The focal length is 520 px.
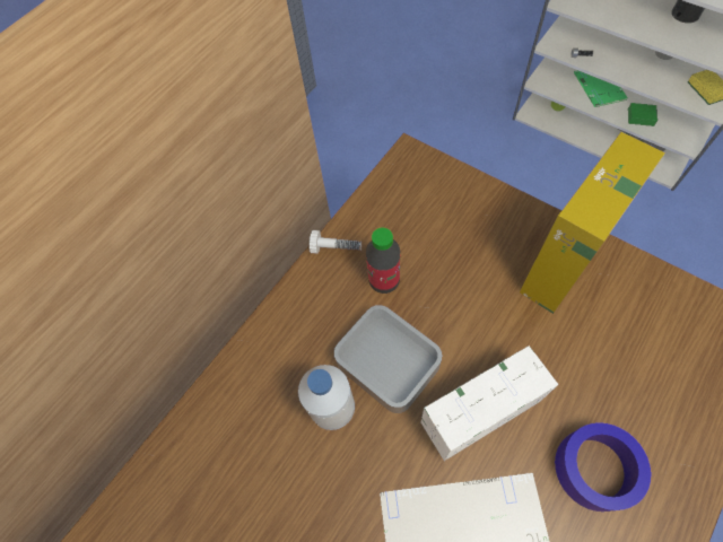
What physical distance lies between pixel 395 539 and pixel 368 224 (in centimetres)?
48.9

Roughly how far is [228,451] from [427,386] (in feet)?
0.993

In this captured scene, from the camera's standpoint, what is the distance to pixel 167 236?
0.979 m

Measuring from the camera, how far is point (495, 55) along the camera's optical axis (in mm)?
2259

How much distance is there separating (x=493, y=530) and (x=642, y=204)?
5.142ft

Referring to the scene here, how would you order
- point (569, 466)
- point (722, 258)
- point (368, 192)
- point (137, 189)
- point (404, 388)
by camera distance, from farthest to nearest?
point (722, 258), point (368, 192), point (137, 189), point (404, 388), point (569, 466)

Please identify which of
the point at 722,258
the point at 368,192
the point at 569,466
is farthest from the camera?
the point at 722,258

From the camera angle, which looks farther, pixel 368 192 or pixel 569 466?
pixel 368 192

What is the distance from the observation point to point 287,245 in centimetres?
141.0

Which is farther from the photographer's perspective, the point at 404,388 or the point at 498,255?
the point at 498,255

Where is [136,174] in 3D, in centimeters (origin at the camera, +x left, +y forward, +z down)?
(36.1, 83.8, -15.5)

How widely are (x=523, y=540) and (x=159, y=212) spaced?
76.9cm

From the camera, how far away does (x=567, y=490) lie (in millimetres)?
690

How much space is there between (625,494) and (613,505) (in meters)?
0.024

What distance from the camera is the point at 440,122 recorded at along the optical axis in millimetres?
2108

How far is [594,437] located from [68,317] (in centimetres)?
83.4

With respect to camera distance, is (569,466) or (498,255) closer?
(569,466)

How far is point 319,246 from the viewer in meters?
0.876

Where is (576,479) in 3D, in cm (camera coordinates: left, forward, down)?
(-27.3, 66.4, 26.5)

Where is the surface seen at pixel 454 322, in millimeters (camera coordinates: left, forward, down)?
(-146, 820, 81)

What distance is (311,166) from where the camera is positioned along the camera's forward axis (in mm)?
1300

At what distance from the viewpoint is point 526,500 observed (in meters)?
0.699

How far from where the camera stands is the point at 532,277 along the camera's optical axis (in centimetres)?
77.5
